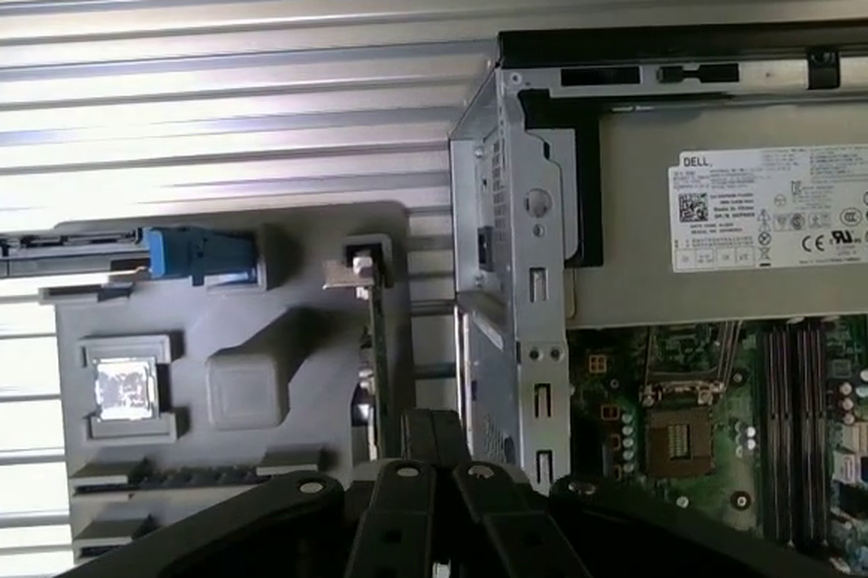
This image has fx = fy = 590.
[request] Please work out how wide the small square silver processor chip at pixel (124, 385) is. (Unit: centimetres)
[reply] 3.6 cm
